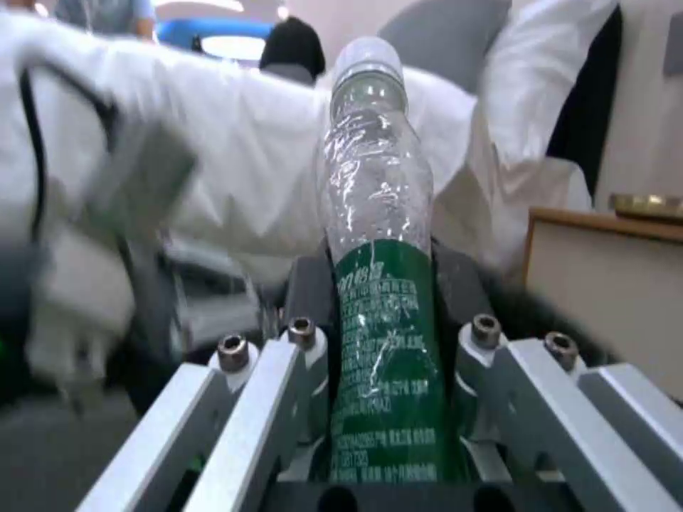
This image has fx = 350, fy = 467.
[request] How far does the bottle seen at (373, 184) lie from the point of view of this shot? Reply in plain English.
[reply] The bottle seen at (373, 184) sits 11.7 cm from the camera.
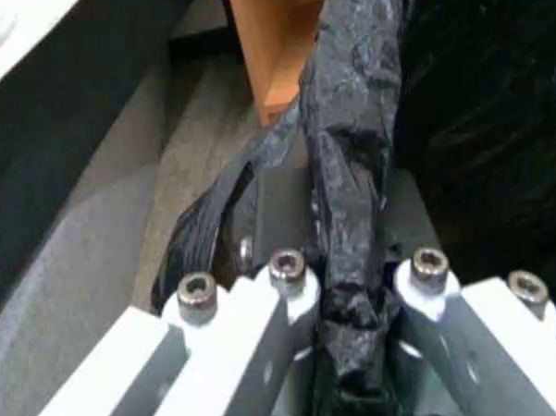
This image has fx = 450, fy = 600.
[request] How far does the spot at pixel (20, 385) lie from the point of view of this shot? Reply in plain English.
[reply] The spot at pixel (20, 385) sits 37.8 cm from the camera.
